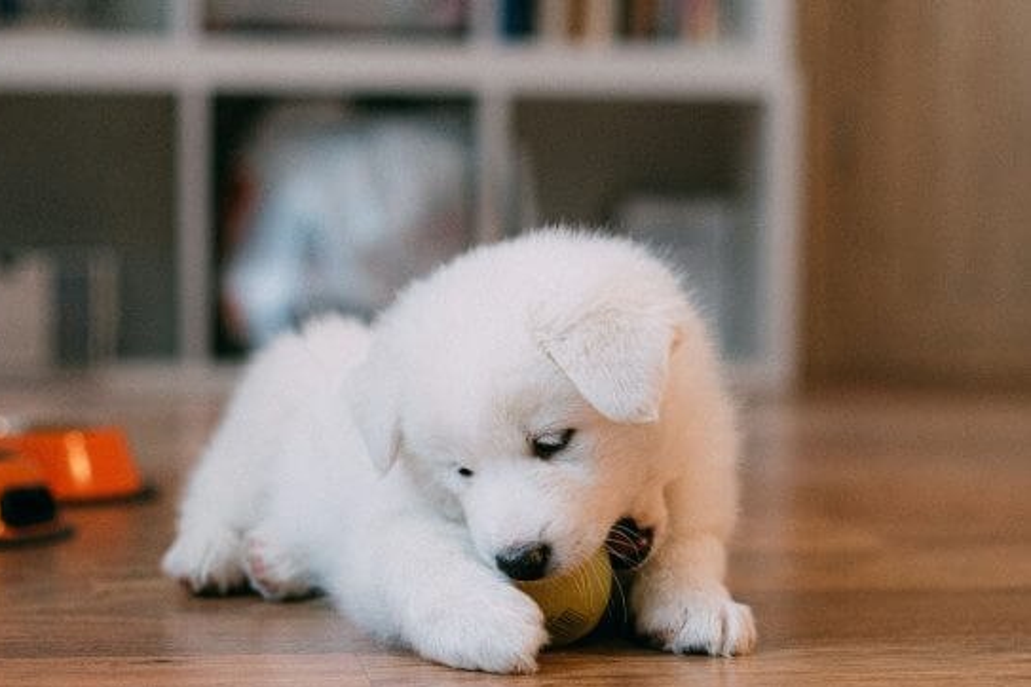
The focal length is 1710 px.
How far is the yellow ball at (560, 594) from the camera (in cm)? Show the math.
Endpoints: (519, 589), (608, 554)
Physical span ≈ 8.1 cm
Apparent span = √((608 − 519)² + (589 − 554)²) = 96 px
Distance = focal length × physical span / apparent span = 1710 × 8.1 / 96 = 144.3 cm
